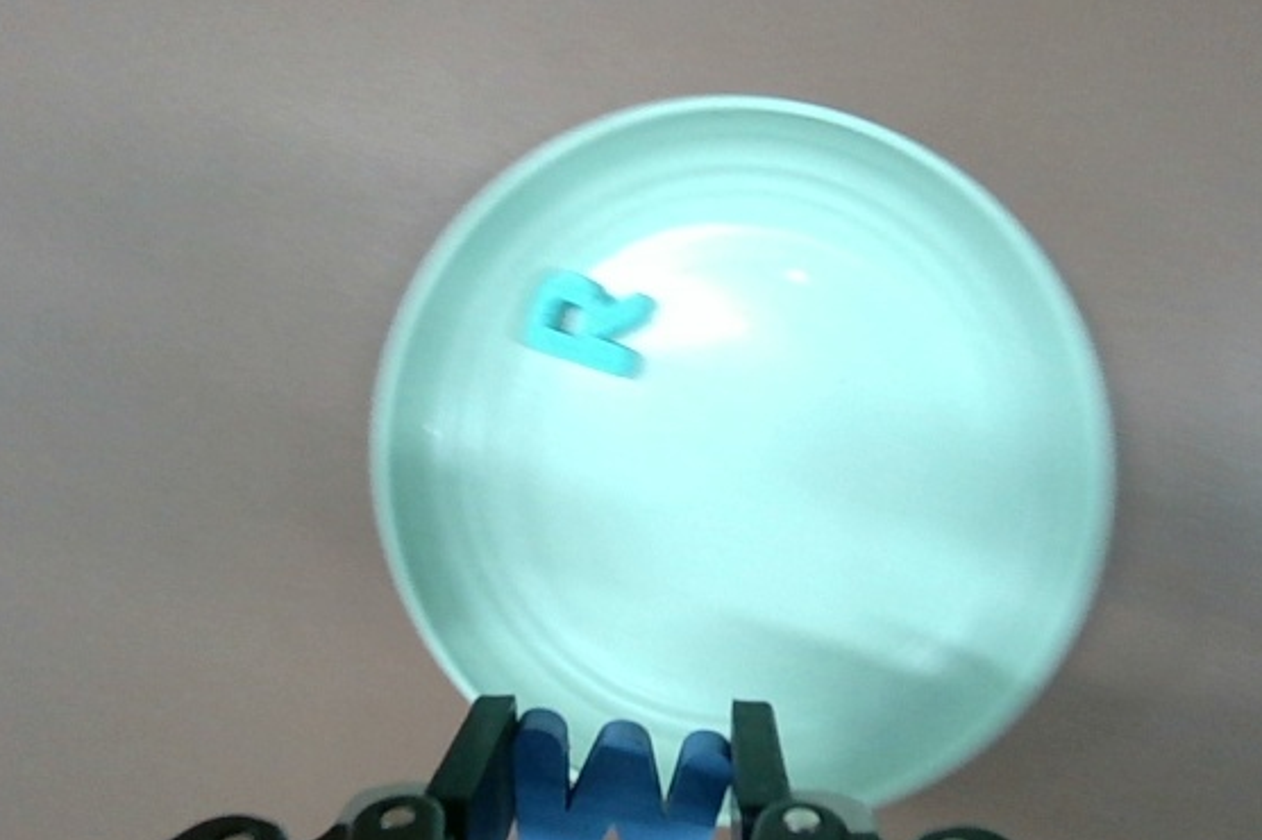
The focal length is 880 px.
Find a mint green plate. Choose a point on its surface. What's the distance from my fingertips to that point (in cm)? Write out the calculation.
Where the fingertips would meet: at (621, 773), depth: about 16.4 cm
Mint green plate: at (802, 477), depth: about 25.6 cm
Forward = object depth - fingertip depth = 25.6 - 16.4 = 9.2 cm
Right of the fingertips: about 4.7 cm
Down from the fingertips: about -5.2 cm
Distance = sqrt(forward^2 + right^2 + down^2) = sqrt(9.2^2 + 4.7^2 + (-5.2)^2) = 11.6 cm
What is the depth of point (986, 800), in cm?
26.2
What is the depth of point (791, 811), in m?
0.12
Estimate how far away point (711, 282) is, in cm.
25.5
